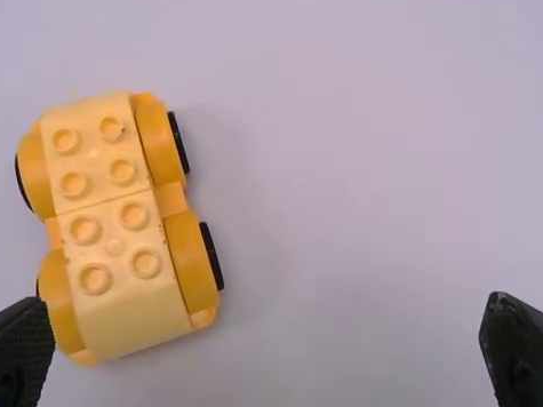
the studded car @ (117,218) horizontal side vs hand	left
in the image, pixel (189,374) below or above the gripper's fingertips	below
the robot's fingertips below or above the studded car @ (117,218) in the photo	below
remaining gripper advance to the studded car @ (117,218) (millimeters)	52
